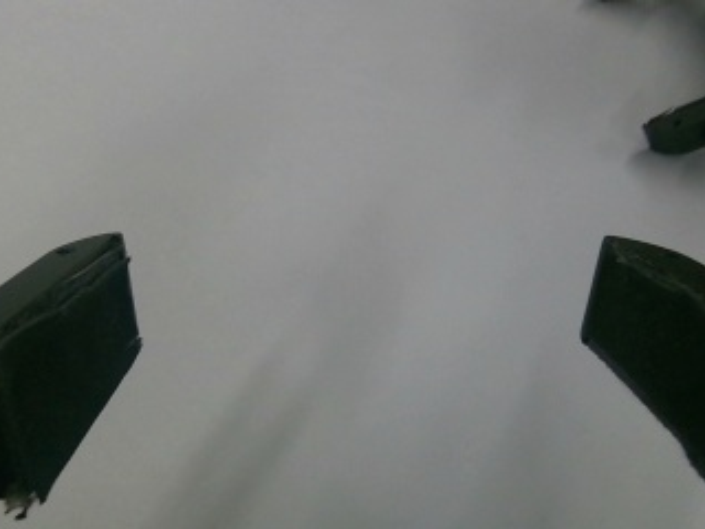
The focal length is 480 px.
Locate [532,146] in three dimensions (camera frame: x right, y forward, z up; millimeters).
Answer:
(79, 215, 52)

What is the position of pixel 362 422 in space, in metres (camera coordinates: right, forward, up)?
(0.003, 0.163, -0.054)

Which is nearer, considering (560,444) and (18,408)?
(18,408)

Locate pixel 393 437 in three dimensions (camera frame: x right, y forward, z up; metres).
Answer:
(0.014, 0.163, -0.059)

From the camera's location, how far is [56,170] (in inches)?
7.38

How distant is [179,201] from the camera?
0.615 feet

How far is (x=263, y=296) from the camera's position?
0.176 m

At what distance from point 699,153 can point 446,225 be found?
0.421 feet

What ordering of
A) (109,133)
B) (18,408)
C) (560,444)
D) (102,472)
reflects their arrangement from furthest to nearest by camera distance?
(109,133), (560,444), (102,472), (18,408)

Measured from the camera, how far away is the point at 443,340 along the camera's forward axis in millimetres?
178

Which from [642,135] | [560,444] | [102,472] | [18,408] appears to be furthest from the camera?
[642,135]

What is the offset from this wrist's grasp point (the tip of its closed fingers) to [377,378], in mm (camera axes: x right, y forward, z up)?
(5, 58, -38)

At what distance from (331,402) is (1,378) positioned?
0.117m

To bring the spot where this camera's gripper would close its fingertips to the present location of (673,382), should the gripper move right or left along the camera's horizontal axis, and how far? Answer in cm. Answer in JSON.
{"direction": "right", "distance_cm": 4.6}

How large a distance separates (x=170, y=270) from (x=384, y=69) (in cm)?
13.3

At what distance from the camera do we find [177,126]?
20.1cm

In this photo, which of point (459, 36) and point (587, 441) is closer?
point (587, 441)

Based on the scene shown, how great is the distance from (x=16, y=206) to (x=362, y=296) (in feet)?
0.459

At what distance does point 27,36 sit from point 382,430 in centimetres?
23.3

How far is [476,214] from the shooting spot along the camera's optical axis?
0.199 m

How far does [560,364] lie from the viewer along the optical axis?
7.08 inches

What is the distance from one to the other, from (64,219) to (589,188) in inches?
8.51

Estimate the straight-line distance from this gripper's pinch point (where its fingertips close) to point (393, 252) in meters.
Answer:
0.078

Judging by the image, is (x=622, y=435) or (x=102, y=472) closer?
(x=102, y=472)

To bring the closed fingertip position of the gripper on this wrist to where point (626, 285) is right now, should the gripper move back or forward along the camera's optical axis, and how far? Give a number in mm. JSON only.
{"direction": "back", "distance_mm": 26}

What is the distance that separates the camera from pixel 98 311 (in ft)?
0.263

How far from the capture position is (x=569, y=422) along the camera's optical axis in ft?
0.565
